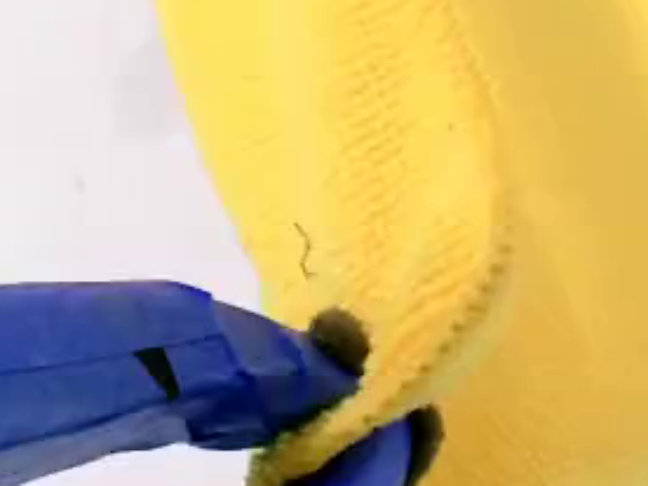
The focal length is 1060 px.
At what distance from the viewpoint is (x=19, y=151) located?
27.08 inches

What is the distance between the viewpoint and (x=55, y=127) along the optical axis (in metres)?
0.644

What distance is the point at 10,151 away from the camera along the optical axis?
0.705 meters

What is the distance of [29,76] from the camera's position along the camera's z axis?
688mm

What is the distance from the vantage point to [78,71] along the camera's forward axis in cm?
62.1
